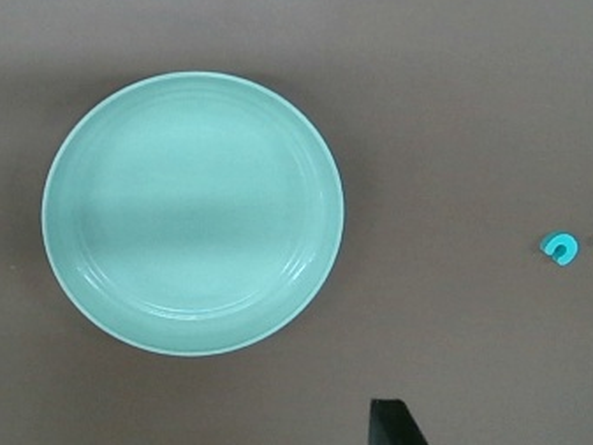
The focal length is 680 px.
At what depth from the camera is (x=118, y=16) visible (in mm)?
415

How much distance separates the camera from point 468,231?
0.52m

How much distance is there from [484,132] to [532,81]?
0.154ft

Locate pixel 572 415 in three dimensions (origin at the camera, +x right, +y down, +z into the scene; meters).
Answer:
(0.219, 0.153, 0.592)

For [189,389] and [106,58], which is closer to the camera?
[106,58]

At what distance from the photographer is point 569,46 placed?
481mm

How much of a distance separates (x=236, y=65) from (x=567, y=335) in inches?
13.11

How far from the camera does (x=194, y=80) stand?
1.375 ft

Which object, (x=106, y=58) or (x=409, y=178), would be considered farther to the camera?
(x=409, y=178)

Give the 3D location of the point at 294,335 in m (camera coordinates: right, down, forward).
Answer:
(-0.003, 0.082, 0.518)

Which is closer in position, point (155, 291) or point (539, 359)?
point (155, 291)

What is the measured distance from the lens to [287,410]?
54.0 centimetres

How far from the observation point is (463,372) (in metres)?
0.56

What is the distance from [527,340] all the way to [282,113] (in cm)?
27.1

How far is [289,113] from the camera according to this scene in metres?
0.44

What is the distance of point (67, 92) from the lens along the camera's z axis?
425 millimetres

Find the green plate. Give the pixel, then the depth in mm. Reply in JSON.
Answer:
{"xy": [192, 210], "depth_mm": 466}

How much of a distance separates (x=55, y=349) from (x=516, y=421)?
14.42 inches
